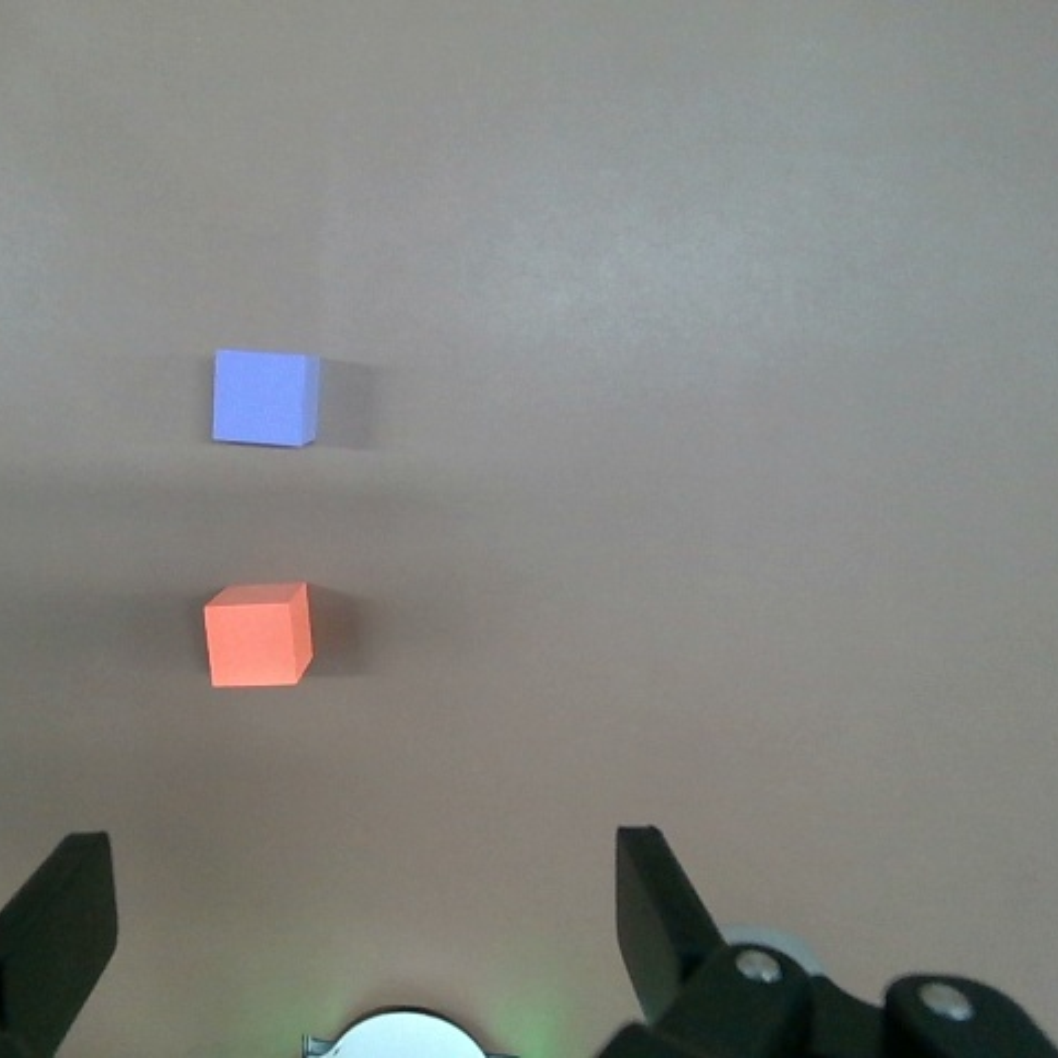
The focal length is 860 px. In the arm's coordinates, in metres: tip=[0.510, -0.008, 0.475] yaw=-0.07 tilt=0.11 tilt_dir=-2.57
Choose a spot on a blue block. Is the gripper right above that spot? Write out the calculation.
Blue block: pixel (267, 391)
Where the gripper would land: (459, 495)
Error right in the picture ~ -0.126 m
Error up in the picture ~ 0.078 m
Picture right, in the arm's axes = (cos(yaw), sin(yaw)) = (cos(-0.07), sin(-0.07)) = (0.998, -0.070)
Picture up, in the arm's axes = (-sin(yaw), cos(yaw)) = (0.070, 0.998)
Move = error right * picture right + error up * picture up = -0.126 * (0.998, -0.070) + 0.078 * (0.070, 0.998) = (-0.120, 0.087) m
Goal = tip + move = (0.510, -0.008) + (-0.120, 0.087) = (0.390, 0.079) m
Distance to move = sqrt((-0.120)**2 + 0.087**2) = 0.148 m
Lined up (within 0.02 m)? 0.148 >= 0.02, so no
